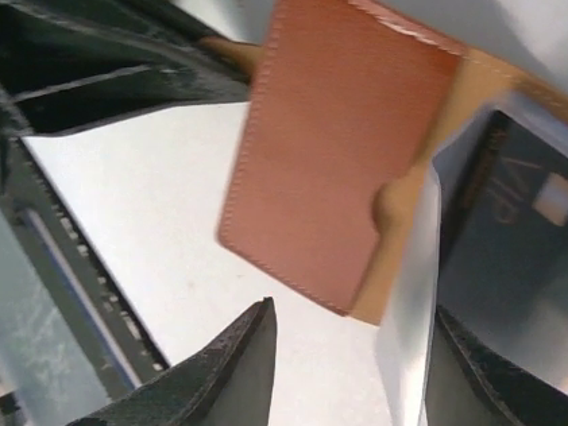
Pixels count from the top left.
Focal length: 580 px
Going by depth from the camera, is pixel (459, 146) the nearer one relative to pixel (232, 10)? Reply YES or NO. YES
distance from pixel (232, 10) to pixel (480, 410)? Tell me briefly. Roughly 197 millimeters.
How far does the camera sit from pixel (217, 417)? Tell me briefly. It's 83 millimeters away.
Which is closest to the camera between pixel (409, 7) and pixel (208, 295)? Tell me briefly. Closer: pixel (409, 7)
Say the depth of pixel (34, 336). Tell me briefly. That's 651 millimeters.
